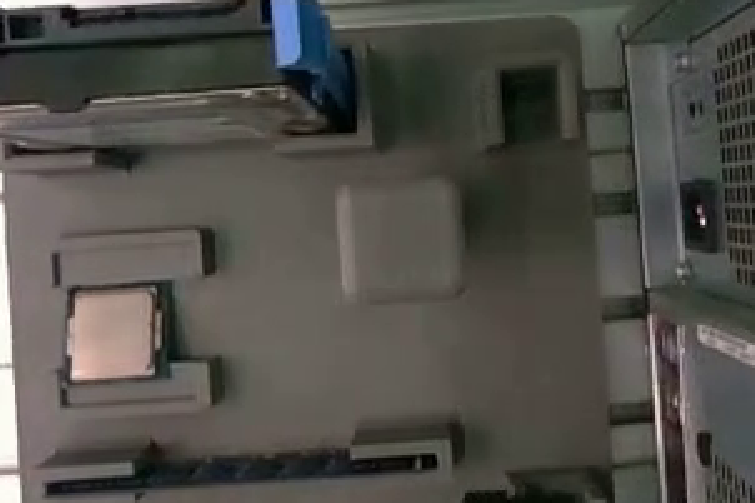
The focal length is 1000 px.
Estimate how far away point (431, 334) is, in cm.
36.8
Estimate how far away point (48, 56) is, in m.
0.221
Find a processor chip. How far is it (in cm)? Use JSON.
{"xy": [121, 336], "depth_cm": 35.5}
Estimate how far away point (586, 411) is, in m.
0.369
